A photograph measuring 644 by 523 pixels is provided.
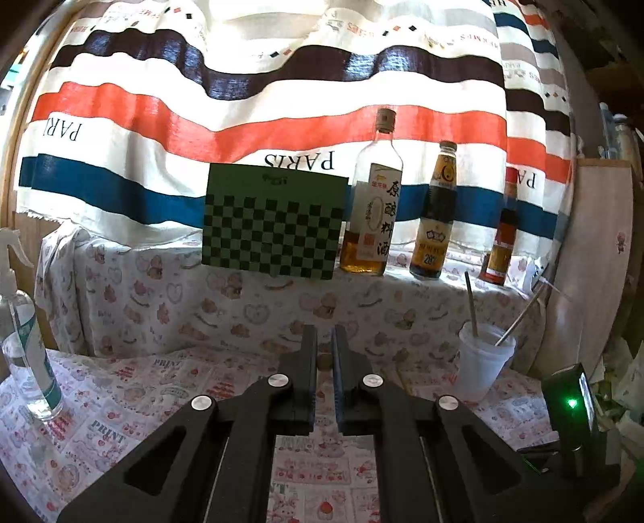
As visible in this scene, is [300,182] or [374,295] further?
[374,295]

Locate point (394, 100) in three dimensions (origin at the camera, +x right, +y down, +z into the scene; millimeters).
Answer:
(121, -277, 326)

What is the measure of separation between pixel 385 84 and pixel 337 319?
0.393m

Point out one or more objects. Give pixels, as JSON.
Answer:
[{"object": "spray bottle", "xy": [22, 341]}]

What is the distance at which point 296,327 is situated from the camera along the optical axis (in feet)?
1.152

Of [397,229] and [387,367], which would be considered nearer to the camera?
[387,367]

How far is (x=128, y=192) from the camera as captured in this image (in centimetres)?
28.9

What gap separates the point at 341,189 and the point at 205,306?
0.248 meters

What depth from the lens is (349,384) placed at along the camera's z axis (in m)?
0.080

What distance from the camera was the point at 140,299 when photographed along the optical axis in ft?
1.064

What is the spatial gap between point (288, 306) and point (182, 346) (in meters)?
0.193

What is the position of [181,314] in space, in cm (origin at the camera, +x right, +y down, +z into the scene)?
(-21.1, 6.9, 33.0)

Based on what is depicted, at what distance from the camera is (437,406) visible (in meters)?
0.064

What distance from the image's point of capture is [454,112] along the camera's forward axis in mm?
337

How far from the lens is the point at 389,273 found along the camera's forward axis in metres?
0.395

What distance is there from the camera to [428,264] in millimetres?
395

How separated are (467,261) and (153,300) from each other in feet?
2.066
